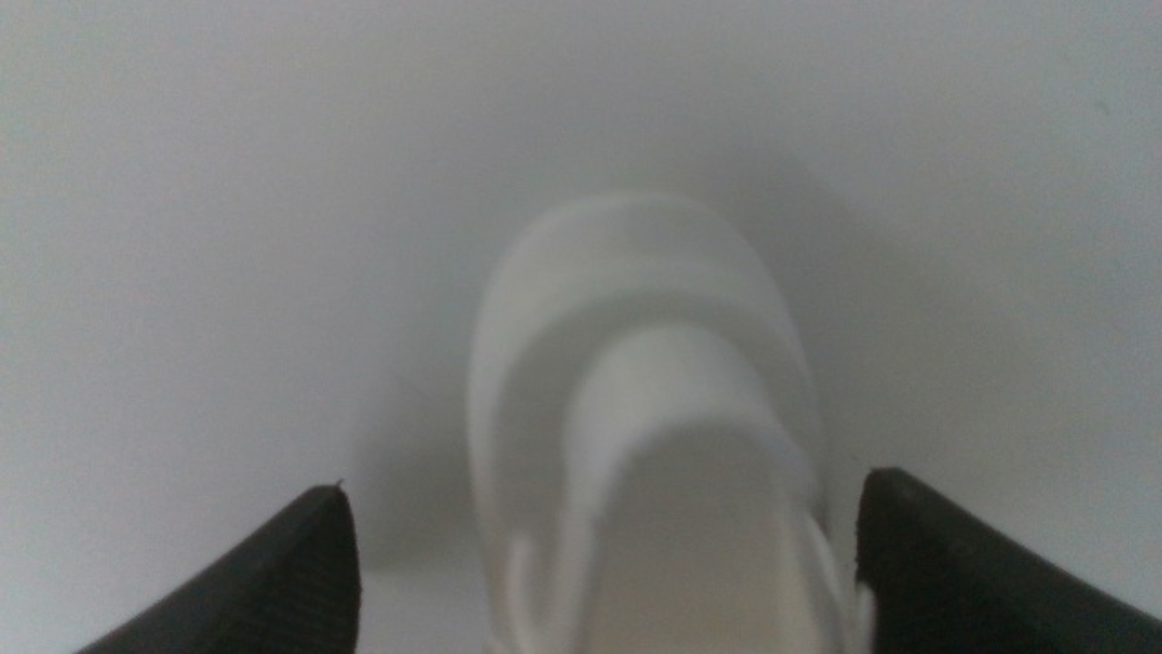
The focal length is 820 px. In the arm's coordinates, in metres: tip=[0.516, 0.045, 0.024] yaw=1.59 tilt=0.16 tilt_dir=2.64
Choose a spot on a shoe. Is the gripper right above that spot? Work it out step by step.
Shoe: at (645, 456)
Where the gripper would land: (614, 524)
Gap right in the image ≈ 0.005 m
Gap up in the image ≈ 0.010 m
Image right, in the arm's axes = (cos(yaw), sin(yaw)) = (cos(1.59), sin(1.59)) = (-0.019, 1.000)
Image up, in the arm's axes = (-sin(yaw), cos(yaw)) = (-1.000, -0.019)
Move = gap right × image right + gap up × image up = 0.005 × (-0.019, 1.000) + 0.010 × (-1.000, -0.019) = (-0.010, 0.005) m
Goal = tip + move = (0.516, 0.045) + (-0.010, 0.005) = (0.506, 0.050) m
Length of the move = √((-0.010)² + 0.005²) = 0.011 m
Lined up (within 0.02 m)? 0.011 < 0.02, so yes
